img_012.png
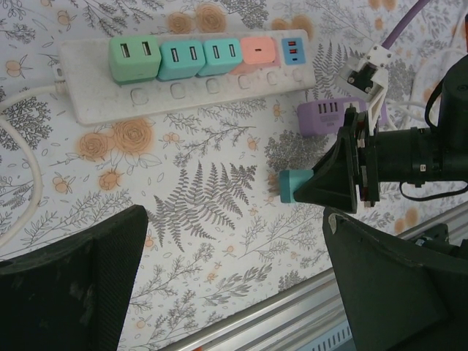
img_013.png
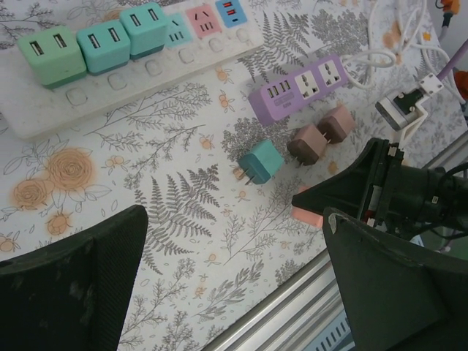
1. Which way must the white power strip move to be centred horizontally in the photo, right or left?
right
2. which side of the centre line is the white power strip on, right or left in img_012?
left
